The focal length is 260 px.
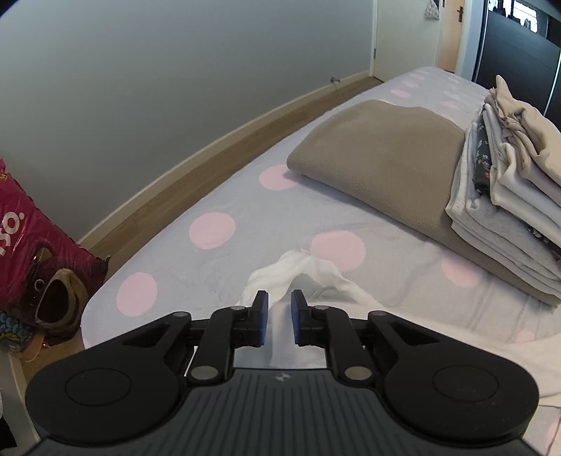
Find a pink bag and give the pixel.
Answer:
(31,253)

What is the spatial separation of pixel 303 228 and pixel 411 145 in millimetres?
233

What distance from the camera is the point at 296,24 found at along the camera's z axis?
3.798 feet

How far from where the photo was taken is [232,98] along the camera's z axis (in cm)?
119.6

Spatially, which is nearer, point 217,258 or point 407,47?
point 217,258

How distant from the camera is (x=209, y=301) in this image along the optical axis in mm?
315

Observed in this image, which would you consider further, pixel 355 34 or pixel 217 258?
pixel 355 34

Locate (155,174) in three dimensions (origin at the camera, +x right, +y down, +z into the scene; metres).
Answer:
(-0.591, -0.277, 1.109)

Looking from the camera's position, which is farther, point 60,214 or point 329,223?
point 60,214

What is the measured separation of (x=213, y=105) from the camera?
1139 mm

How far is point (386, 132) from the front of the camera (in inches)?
15.80

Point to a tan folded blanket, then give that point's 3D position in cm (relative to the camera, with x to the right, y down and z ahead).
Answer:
(379, 158), at (15.2, -11.8, 37.6)

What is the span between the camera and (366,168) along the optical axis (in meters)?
0.37

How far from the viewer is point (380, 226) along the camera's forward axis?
0.36 meters

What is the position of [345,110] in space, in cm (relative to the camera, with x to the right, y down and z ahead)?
(12.4, -23.7, 45.4)

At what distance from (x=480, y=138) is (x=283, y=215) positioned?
333mm

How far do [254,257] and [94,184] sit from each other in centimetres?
94.7

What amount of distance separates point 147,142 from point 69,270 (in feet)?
2.07

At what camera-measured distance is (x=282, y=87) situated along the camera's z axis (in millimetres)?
1394
